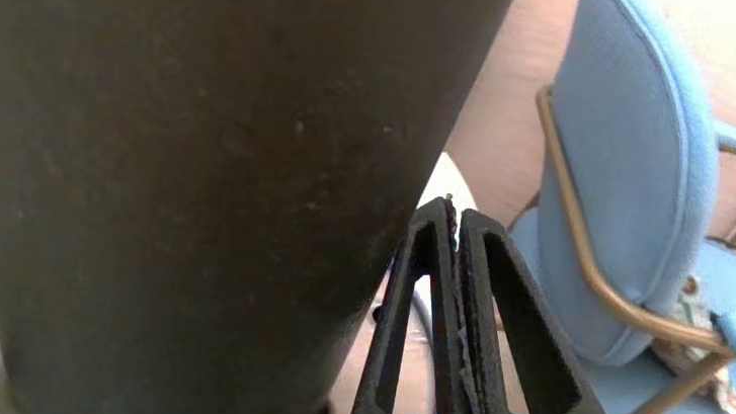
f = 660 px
Of pixel (169, 129) and pixel (352, 246), the camera is farther from pixel (352, 246).
In this image, the depth of pixel (69, 184) is roughly 69 mm.
Relative to the camera, pixel (19, 196) sits at a depth of 73 mm.
In the real scene, pixel (19, 196) and pixel (169, 129) are separated by 23 mm, point to point.
From the lens, pixel (237, 149) is about 65 mm away.
Taking depth into account, pixel (69, 184) and pixel (352, 246) are 33 mm apart.
Pixel (193, 231) appears at a camera distance of 71 mm.
The Euclidean distance from pixel (193, 231) to pixel (240, 128) measures 14 mm.
